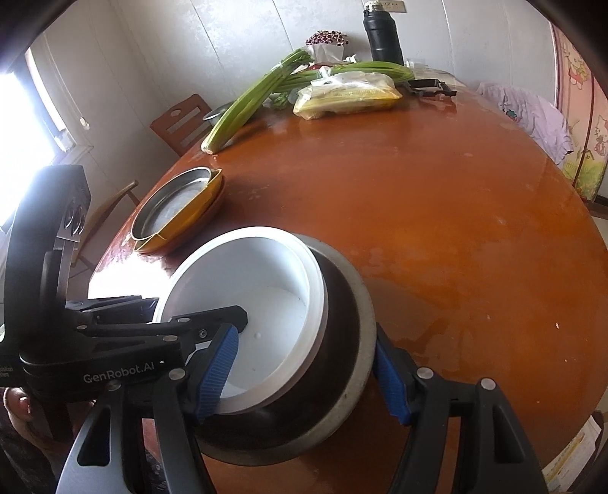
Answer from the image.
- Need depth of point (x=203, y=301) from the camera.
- about 15.0 centimeters
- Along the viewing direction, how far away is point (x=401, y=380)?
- about 7.1 centimeters
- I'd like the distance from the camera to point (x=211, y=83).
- about 95.5 centimeters
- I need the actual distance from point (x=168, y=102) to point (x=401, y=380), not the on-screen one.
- about 169.5 centimeters
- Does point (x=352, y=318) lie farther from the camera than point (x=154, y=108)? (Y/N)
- N
